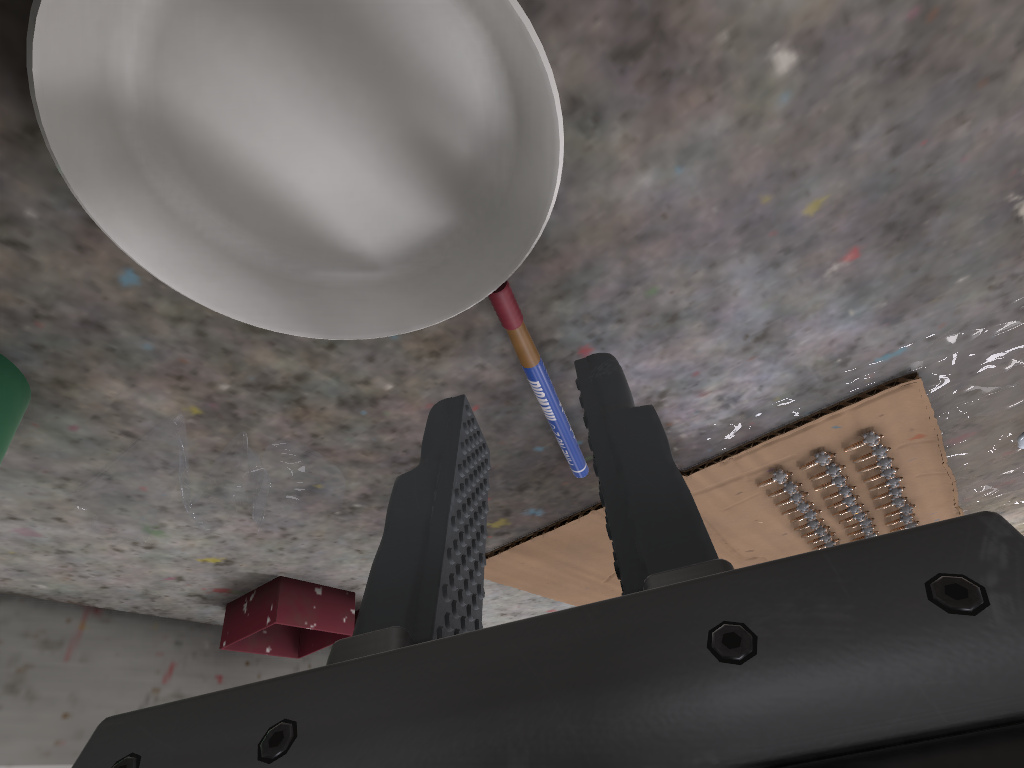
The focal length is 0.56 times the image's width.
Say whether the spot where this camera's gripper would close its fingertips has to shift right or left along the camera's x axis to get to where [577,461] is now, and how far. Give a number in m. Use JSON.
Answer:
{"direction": "right", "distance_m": 0.022}

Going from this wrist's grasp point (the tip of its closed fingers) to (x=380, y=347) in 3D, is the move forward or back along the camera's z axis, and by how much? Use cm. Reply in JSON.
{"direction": "forward", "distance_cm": 2.5}

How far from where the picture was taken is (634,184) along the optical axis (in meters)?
0.145

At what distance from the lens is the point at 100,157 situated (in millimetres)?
106

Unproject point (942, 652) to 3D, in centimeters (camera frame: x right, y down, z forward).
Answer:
(3.7, 2.3, 5.0)

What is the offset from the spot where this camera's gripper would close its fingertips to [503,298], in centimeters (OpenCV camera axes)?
(-0.7, -3.0, 0.6)

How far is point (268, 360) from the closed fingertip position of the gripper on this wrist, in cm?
8.3

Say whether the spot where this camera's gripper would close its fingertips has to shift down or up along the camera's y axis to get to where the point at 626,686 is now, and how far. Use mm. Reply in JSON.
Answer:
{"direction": "down", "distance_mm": 23}

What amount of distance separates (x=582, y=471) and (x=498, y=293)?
11.1 centimetres

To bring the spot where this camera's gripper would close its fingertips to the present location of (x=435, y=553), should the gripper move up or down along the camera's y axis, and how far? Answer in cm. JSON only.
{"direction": "down", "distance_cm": 2.4}

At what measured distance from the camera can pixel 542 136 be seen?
4.41 inches

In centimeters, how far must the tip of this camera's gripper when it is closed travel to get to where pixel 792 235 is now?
9.0

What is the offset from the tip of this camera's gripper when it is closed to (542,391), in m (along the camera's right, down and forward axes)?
(0.005, -0.004, 0.042)

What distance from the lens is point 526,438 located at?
231 millimetres

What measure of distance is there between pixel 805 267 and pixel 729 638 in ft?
0.490

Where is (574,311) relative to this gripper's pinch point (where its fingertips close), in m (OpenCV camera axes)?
(0.014, -0.028, 0.023)

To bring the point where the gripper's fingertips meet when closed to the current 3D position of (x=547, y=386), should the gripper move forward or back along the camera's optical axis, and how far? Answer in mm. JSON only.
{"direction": "forward", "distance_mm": 41}

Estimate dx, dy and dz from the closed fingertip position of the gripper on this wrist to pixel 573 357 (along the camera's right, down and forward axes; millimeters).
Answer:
(16, -15, 41)

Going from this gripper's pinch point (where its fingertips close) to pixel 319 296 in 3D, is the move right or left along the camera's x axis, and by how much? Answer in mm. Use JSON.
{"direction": "left", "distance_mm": 52}
